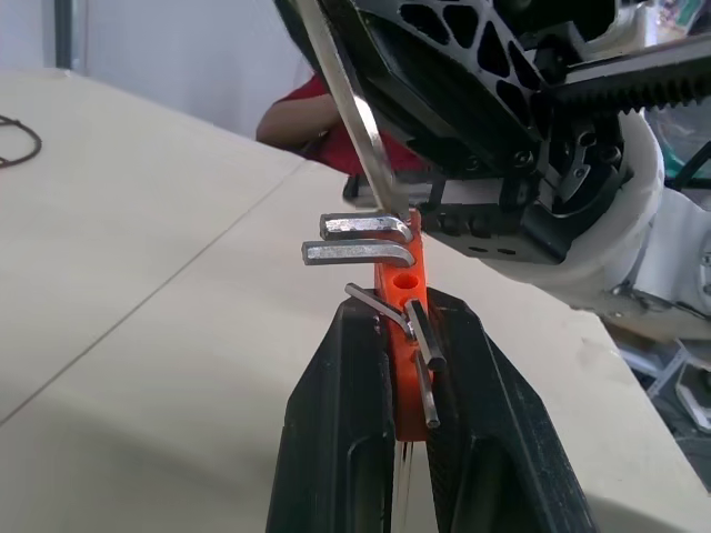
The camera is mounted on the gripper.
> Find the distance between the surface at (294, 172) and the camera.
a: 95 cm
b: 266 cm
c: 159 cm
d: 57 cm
d
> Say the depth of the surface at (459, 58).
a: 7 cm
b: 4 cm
a
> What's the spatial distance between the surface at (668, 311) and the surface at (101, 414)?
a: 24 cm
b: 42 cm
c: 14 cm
a
